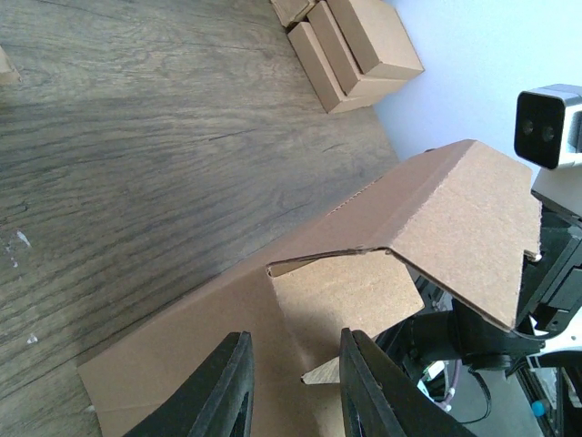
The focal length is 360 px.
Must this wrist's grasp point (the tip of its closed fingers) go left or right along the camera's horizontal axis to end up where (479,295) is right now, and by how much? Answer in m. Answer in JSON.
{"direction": "right", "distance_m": 0.043}

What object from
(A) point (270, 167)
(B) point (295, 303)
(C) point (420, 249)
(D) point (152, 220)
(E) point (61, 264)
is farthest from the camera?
(A) point (270, 167)

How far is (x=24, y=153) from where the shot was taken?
0.242 meters

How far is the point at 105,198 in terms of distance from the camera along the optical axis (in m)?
0.272

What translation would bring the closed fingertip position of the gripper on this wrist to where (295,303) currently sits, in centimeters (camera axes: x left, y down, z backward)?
(0.0, -0.9, -1.8)

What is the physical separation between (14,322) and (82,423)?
0.243ft

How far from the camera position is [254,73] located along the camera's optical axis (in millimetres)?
455

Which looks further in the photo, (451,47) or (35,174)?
(451,47)

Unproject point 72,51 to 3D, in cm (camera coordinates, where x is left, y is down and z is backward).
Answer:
(18.4, -14.1, -29.1)

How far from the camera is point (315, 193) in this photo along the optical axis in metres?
0.464

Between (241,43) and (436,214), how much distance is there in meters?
0.436

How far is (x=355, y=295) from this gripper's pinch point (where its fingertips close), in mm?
38

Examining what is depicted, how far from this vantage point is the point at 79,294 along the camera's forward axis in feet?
0.780

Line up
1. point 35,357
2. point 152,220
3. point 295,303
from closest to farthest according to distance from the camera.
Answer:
point 295,303, point 35,357, point 152,220

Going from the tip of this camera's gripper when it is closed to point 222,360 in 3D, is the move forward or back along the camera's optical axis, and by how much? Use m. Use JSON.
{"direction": "back", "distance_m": 0.022}

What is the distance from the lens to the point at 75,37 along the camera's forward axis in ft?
0.975

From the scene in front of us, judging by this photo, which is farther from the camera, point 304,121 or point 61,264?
point 304,121

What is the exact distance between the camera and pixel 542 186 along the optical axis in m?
0.227

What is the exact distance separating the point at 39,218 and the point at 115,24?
206 millimetres

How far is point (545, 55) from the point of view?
0.567m

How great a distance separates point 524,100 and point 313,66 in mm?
382

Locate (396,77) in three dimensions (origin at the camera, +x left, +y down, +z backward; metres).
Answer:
(-0.174, -0.247, -0.609)

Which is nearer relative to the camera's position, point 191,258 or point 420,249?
point 420,249

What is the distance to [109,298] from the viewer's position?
250mm

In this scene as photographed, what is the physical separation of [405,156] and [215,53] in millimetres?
458

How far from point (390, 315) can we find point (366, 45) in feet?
1.572

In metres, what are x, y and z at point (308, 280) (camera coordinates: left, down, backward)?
(-0.005, 0.020, -0.119)
